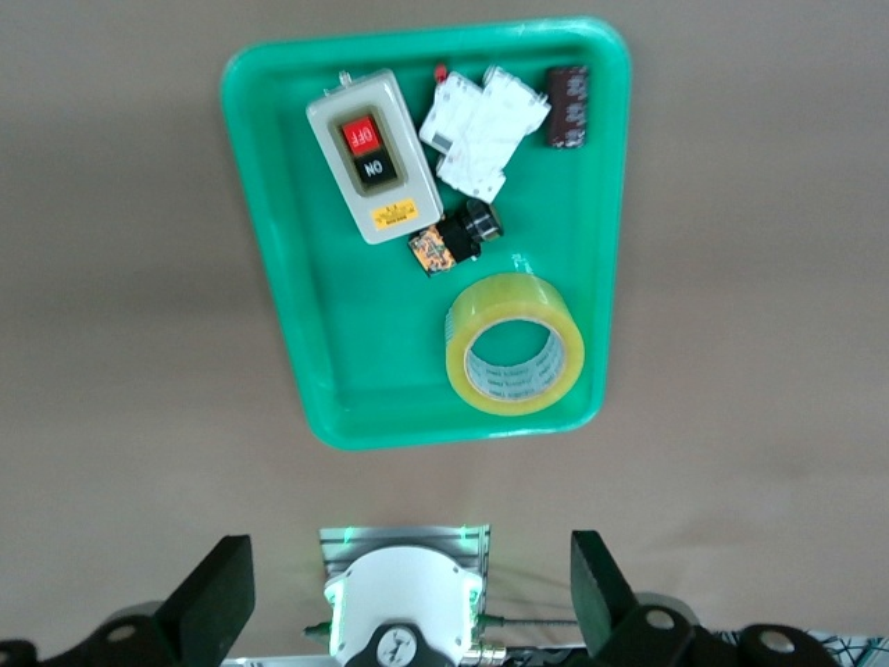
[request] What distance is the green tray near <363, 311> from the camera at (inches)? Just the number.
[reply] 17.9
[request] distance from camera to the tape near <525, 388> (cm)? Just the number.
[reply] 46.0
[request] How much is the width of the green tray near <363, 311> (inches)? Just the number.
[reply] 10.5
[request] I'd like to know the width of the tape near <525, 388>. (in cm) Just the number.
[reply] 10.7
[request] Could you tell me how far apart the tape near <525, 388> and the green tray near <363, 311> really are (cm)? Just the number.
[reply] 15.2
